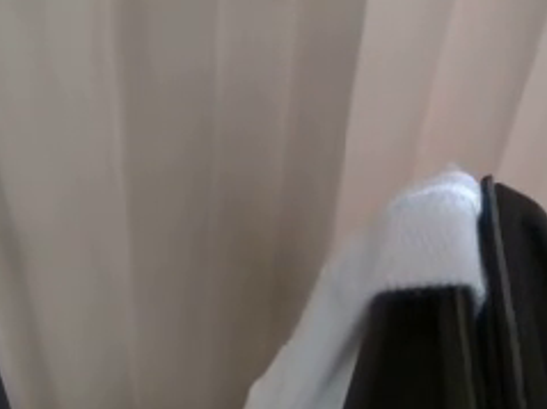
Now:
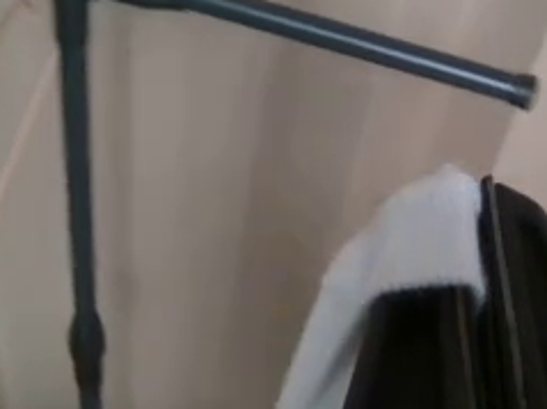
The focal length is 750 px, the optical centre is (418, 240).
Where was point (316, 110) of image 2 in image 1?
[170, 31]
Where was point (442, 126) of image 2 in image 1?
[301, 29]
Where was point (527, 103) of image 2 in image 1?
out of view
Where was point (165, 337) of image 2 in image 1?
[71, 298]
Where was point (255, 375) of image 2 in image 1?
[173, 324]
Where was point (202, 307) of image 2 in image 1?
[102, 262]
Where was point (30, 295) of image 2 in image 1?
out of view
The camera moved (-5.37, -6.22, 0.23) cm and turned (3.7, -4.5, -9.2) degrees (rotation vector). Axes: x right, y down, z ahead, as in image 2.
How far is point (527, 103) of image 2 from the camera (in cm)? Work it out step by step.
In image 1: out of view, so can't triangulate
Depth by eye ≈ 47.0 cm
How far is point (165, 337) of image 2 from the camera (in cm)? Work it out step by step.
In image 1: (71, 298)
Lens distortion: small
Corrected for the turn = (71, 298) rotated by (-3.7, 4.5, 9.2) degrees = (130, 294)
Disparity in y = 294 - 337 = -43 px
Pixels from centre = 294 - 240 = 54 px
Depth = (focal length × move down - pixels from centre × move ahead) / disparity = (750 × (-6.22) - 54 × 0.23) / (-43) = (-4665 - 12.42) / (-43) = -4677.42 / (-43) = 108.8 cm
